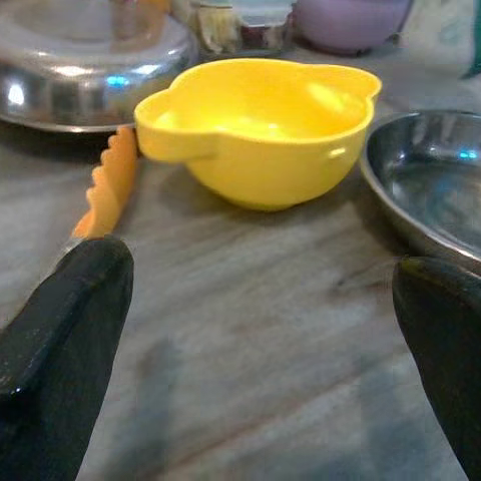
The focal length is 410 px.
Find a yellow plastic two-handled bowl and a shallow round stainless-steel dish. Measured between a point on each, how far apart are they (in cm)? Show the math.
Yellow plastic two-handled bowl: pixel (269, 152), depth ≈ 17.9 cm
Shallow round stainless-steel dish: pixel (59, 65), depth ≈ 23.1 cm
Difference in the image plane ≈ 13.1 cm
Depth difference = 23.1 - 17.9 = 5.2 cm
Distance = sqrt(difference in the image plane^2 + depth difference^2) = sqrt(13.1^2 + 5.2^2) = 14.1 cm
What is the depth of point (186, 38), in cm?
28.8
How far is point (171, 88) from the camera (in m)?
0.21
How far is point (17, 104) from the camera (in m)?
0.23
